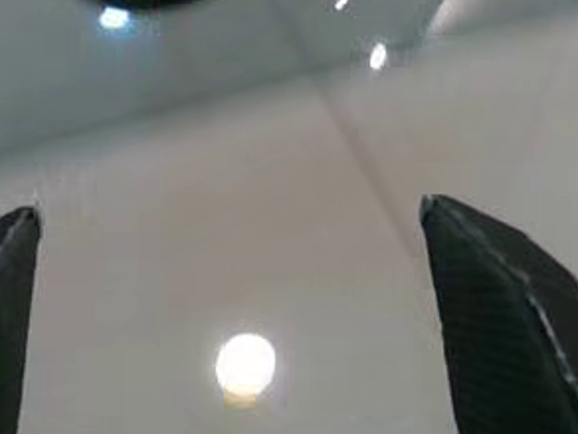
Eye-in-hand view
From the camera, how far is the point at column 179, row 312? Give it in metres. Use a full sentence.

The depth of the point at column 179, row 312 is 0.901 meters.

Farther one, the point at column 375, row 165 or the point at column 305, row 16? Use a full sentence.

Between the point at column 375, row 165 and the point at column 305, row 16, the greater distance from the camera belongs to the point at column 305, row 16.

Camera distance of the point at column 575, row 314? Give it in metres. Use a full sentence.

From the viewpoint of this photo, the point at column 575, row 314 is 0.087 meters away.

